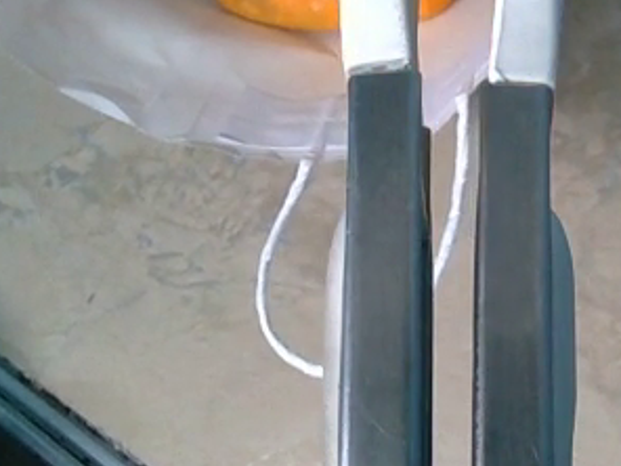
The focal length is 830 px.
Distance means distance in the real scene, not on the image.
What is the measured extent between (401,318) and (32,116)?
561mm

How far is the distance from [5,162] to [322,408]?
0.297 m

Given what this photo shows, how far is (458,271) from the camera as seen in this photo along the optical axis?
423 millimetres

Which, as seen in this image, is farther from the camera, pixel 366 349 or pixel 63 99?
pixel 63 99

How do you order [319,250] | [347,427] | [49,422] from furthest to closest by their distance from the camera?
[49,422] > [319,250] > [347,427]

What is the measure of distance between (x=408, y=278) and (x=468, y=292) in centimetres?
34.8

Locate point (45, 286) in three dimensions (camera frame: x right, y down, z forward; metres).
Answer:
(-0.164, 0.034, 0.548)

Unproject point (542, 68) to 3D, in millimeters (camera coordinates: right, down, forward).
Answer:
(23, -16, 79)

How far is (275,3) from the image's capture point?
392mm

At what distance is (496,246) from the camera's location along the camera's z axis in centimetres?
7.7

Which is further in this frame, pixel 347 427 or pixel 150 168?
pixel 150 168

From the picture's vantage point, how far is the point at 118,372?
504 millimetres

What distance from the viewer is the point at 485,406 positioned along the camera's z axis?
75 millimetres

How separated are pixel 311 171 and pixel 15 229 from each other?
0.214 m

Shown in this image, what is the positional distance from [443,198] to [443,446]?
0.425 ft

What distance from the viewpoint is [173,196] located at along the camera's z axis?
1.715 feet

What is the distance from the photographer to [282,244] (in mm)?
479

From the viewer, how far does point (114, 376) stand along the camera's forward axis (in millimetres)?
504

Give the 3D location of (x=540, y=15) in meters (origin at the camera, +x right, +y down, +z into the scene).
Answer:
(0.023, -0.022, 0.079)

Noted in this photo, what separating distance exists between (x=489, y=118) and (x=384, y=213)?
14 millimetres

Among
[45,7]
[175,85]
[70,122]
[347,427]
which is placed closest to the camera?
[347,427]

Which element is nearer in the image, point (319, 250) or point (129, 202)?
point (319, 250)

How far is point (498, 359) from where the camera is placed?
2.97 inches
